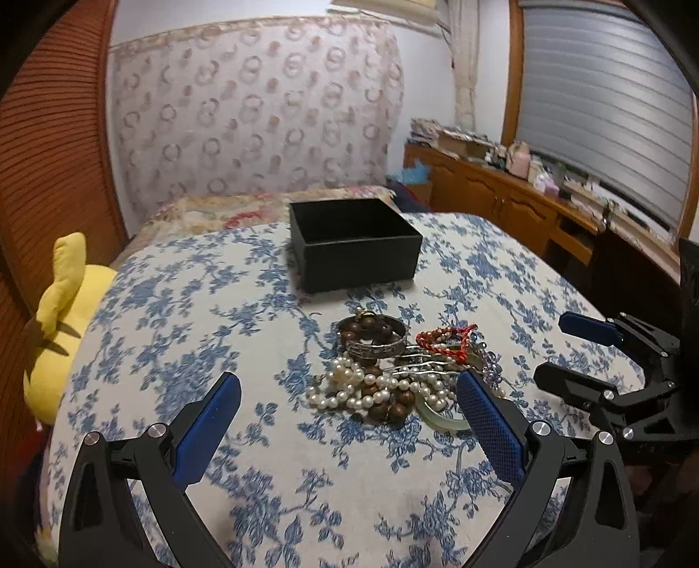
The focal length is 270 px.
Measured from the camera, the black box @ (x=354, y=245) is 0.25 meters away.
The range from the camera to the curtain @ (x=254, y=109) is 1.53 meters.
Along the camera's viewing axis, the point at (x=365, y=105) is 1.75 meters out.
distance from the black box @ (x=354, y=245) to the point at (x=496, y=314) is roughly 0.18 meters
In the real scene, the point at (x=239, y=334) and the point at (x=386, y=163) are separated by 2.27 meters, point to point.
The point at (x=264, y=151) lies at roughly 1.77 meters from the camera.
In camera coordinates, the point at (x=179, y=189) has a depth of 1.66 meters.
